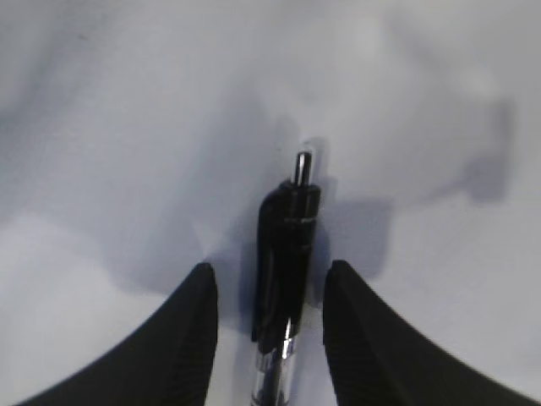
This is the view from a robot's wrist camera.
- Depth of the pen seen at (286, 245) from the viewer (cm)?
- 11.0 centimeters
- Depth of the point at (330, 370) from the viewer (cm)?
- 11.0 centimeters
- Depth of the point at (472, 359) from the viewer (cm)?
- 13.2 centimeters
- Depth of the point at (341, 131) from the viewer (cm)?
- 11.3 centimeters
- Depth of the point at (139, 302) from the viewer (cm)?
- 12.3 centimeters
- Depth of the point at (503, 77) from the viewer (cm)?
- 11.2 centimeters
